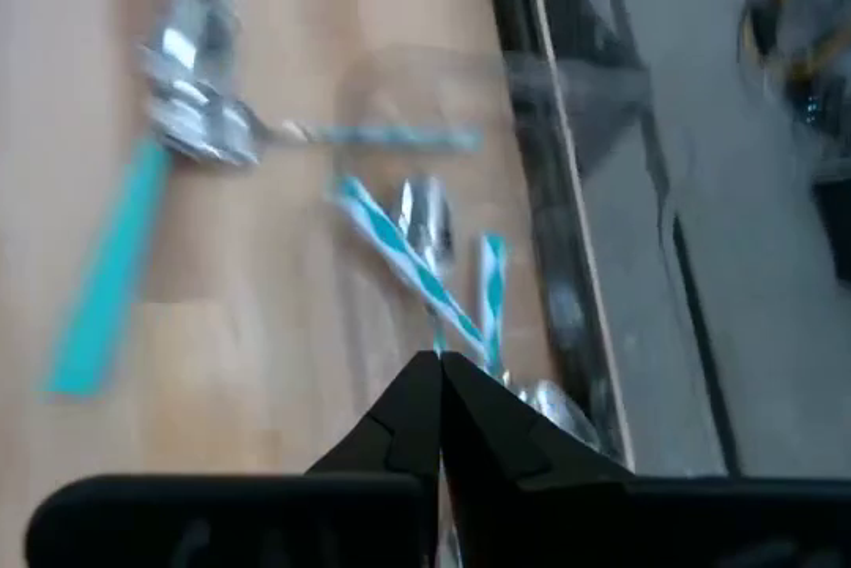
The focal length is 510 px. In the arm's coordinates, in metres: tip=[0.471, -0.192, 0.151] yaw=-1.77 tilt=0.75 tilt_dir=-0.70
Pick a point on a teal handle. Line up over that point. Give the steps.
Teal handle: pixel (90, 340)
Spot straight below the gripper: (285, 405)
Offset right in the image ≈ -0.083 m
Offset up in the image ≈ 0.022 m
Image right, in the arm's axes = (cos(yaw), sin(yaw)) = (cos(-1.77), sin(-1.77)) = (-0.198, -0.980)
Image up, in the arm's axes = (-sin(yaw), cos(yaw)) = (0.980, -0.198)
Move = offset right × image right + offset up × image up = -0.083 × (-0.198, -0.980) + 0.022 × (0.980, -0.198) = (0.038, 0.077) m
New position = tip + move = (0.471, -0.192) + (0.038, 0.077) = (0.509, -0.115) m
Length of the move = √(0.038² + 0.077²) = 0.086 m
Lined up to begin with (within 0.02 m)? 0.086 ≥ 0.02, so no
